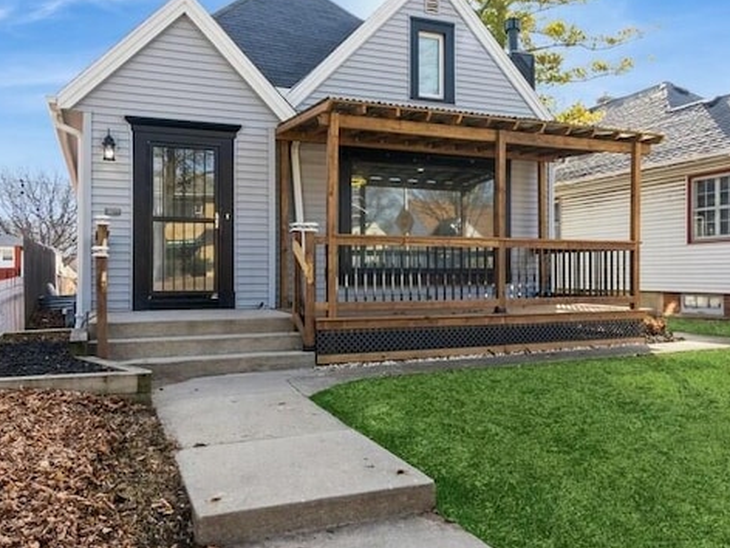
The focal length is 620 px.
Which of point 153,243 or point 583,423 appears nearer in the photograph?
point 583,423

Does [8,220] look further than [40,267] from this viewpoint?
Yes

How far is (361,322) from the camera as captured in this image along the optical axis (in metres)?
7.14

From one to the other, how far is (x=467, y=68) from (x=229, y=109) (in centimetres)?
417

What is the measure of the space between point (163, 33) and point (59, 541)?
282 inches

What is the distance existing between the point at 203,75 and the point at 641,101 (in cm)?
1408

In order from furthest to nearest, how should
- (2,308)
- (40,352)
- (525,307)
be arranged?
(525,307) > (2,308) > (40,352)

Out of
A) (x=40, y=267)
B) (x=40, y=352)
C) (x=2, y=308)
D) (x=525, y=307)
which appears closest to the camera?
(x=40, y=352)

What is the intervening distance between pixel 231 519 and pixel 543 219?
8730mm

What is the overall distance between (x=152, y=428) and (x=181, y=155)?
468 centimetres

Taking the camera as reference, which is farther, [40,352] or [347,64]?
[347,64]

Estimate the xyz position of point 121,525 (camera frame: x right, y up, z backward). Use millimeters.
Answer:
(-1121, -1156, -2897)

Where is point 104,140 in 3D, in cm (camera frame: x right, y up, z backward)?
(-328, 169, -782)

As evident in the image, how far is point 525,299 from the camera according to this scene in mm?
8186

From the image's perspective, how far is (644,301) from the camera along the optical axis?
15159 mm

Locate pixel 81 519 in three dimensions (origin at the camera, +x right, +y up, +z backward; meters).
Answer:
(-1.29, -1.11, -2.86)

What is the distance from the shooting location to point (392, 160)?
9.60 m

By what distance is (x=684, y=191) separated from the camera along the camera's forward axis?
13732 millimetres

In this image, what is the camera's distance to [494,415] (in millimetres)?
4753

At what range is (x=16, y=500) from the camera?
294 cm

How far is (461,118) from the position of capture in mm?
7624

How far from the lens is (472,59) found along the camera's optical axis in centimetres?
1035

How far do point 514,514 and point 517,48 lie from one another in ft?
35.5
